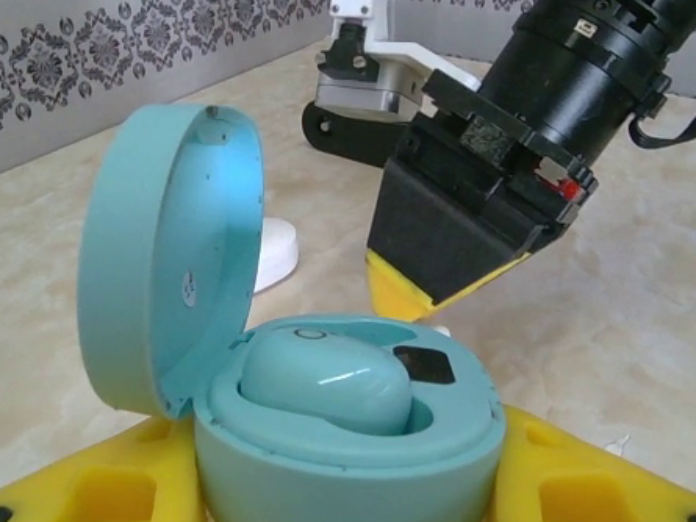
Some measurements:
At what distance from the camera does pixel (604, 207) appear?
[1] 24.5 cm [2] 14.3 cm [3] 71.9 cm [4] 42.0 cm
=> [4]
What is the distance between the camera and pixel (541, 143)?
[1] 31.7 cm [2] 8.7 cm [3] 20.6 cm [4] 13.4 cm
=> [3]
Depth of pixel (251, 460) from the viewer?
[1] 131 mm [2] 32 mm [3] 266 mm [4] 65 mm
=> [4]
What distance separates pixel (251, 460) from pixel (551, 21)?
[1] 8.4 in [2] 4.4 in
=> [1]
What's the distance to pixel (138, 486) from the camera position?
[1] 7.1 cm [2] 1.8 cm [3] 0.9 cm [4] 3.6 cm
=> [1]
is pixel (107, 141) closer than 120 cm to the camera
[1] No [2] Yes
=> [2]
